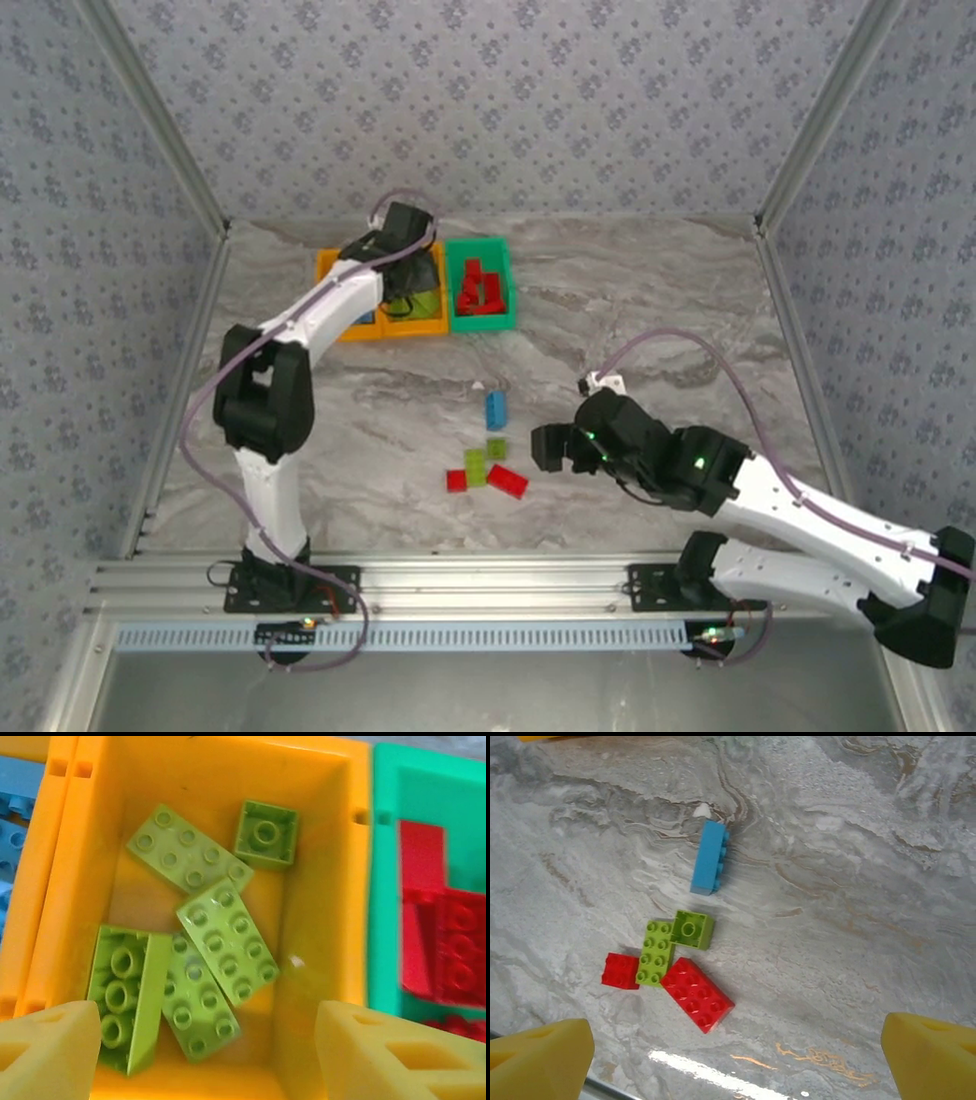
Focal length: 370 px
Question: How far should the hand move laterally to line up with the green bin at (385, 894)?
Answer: right: 69 millimetres

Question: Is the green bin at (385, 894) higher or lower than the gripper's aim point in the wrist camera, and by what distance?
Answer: up: 7 millimetres

